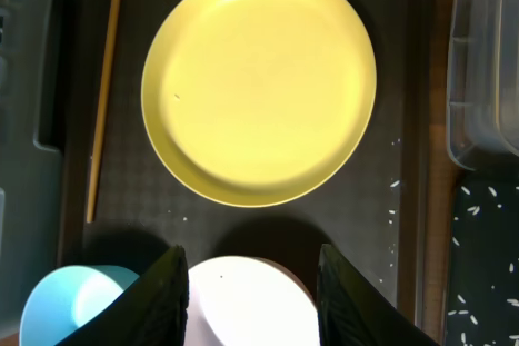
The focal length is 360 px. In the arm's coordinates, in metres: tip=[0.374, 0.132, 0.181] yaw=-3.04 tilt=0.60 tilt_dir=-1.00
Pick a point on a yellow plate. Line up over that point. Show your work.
Yellow plate: at (259, 77)
Going straight down, the gripper lands at: (321, 214)
Error right in the image ≈ -0.047 m
Error up in the image ≈ 0.107 m
Image right, in the arm's axes = (cos(yaw), sin(yaw)) = (cos(-3.04), sin(-3.04)) = (-0.995, -0.101)
Image up, in the arm's axes = (-sin(yaw), cos(yaw)) = (0.101, -0.995)
Move = error right * image right + error up * image up = -0.047 * (-0.995, -0.101) + 0.107 * (0.101, -0.995) = (0.058, -0.102) m
New position = tip + move = (0.374, 0.132) + (0.058, -0.102) = (0.432, 0.030) m
Length of the move = sqrt(0.058^2 + (-0.102)^2) = 0.117 m
Already lined up (within 0.02 m)? 0.117 >= 0.02, so no
